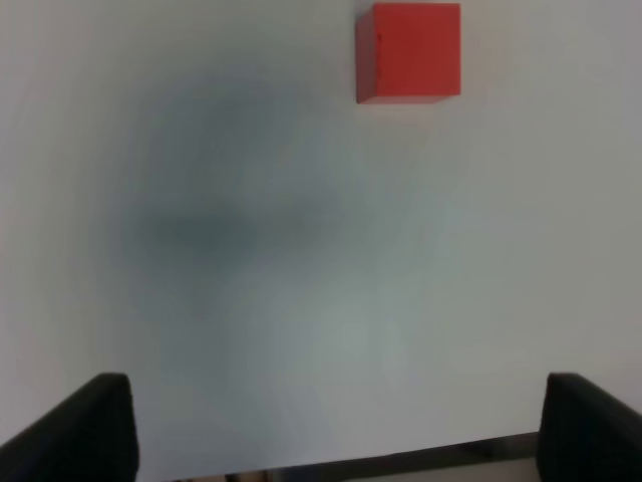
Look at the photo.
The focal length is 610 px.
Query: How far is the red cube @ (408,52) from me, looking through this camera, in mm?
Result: 284
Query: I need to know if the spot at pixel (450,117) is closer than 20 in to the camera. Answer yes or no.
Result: Yes
